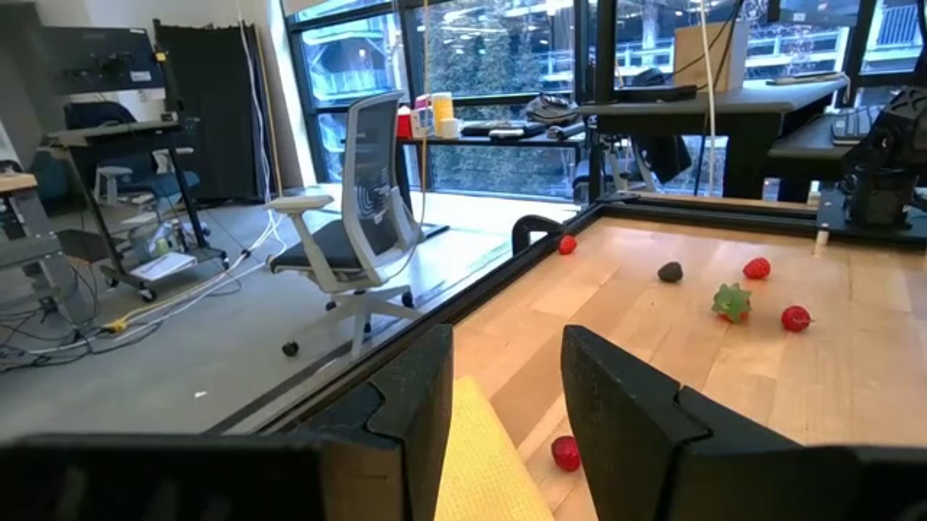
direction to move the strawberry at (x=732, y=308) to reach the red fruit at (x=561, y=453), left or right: left
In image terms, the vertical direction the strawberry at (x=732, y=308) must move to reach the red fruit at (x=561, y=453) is down.
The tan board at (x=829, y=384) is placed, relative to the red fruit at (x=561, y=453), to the right in this shot.
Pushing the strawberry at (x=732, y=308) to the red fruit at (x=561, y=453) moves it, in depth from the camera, closer
